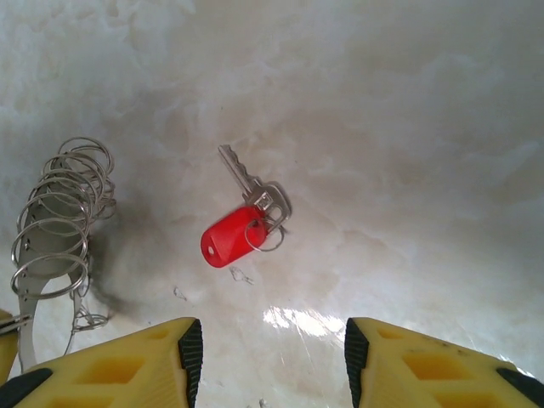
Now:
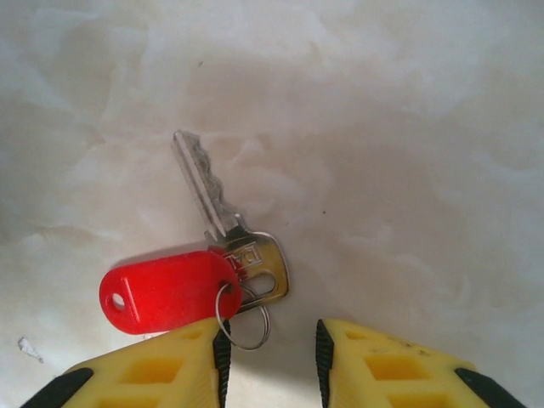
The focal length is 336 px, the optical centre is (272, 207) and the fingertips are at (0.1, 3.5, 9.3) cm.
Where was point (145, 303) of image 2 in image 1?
[223, 247]
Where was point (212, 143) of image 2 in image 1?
[236, 145]
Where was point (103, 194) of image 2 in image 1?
[195, 192]
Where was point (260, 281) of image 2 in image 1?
[274, 212]
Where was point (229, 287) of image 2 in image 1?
[259, 223]
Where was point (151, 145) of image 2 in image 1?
[210, 158]
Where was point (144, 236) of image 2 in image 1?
[216, 208]
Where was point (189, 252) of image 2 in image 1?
[238, 208]
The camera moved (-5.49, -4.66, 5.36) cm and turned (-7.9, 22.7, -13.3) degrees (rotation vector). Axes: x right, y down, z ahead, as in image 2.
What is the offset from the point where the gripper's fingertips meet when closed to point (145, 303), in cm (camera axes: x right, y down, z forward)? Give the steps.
Match in image 1: (223, 247)
Lens distortion: small
Without the rotation = (223, 247) rotated by (7.9, -22.7, 13.3) degrees = (68, 171)
Parallax in y = 171 - 303 = -132 px
Pixels from centre = 171 - 207 = -36 px
Depth = (focal length * move down - pixels from centre * move ahead) / parallax = (336 * (-4.66) - (-36) * 5.36) / (-132) = (-1565.76 - (-192.96)) / (-132) = -1372.8 / (-132) = 10.4 cm
Right of the camera = (x - centre x) * depth / focal length = (145 - 272) * 10.4 / 336 = -3.9 cm
Down from the camera = (y - centre y) * depth / focal length = (303 - 207) * 10.4 / 336 = 3.0 cm
From the fingertips = (right, down, depth) - fingertips = (-3.9, 3.0, 10.4) - (0.1, 3.5, 9.3) = (-4.0, -0.5, 1.1) cm
Between the fingers? maybe
